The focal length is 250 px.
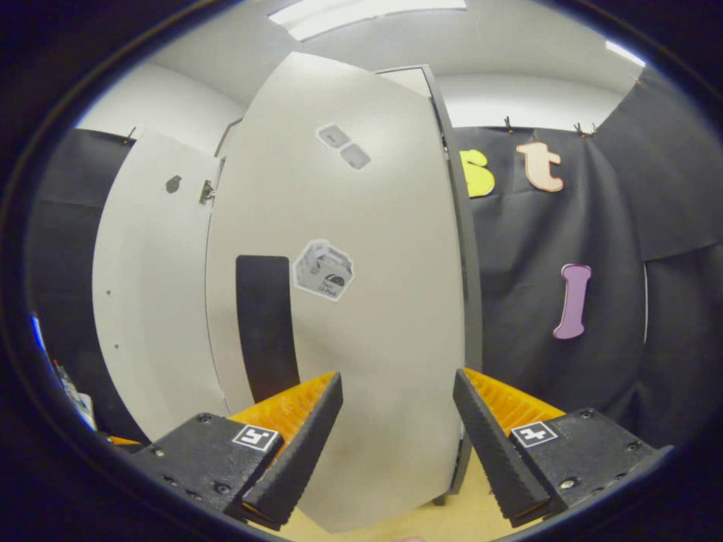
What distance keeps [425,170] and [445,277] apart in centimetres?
14.7

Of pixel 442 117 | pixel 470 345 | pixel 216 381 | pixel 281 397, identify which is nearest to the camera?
pixel 281 397

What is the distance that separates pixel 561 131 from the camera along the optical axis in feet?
2.051

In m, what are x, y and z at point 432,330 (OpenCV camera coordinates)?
(0.074, 0.071, 0.243)

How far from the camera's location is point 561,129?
2.063 ft

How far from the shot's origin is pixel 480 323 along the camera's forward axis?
242 mm

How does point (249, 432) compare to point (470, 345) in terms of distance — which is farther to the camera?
point (470, 345)

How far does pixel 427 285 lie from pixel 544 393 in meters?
0.799

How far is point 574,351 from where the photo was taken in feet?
1.799

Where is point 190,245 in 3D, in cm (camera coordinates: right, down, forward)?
(-34.9, -6.0, 40.6)

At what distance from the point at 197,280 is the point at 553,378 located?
107.5 centimetres

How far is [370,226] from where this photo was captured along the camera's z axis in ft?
0.816

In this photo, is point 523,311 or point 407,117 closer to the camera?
point 407,117

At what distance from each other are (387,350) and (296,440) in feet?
0.564

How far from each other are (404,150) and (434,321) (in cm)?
23.2

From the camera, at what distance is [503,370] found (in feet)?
2.142

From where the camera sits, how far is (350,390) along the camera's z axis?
228 millimetres

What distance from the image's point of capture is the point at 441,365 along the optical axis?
0.784 ft

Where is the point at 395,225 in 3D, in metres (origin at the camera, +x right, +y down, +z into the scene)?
(0.035, -0.055, 0.252)

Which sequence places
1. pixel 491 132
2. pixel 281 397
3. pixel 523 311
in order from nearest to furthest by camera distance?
pixel 281 397 → pixel 523 311 → pixel 491 132

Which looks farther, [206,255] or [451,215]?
[206,255]

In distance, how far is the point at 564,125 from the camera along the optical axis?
62.3 cm

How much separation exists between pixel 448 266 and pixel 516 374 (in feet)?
2.265
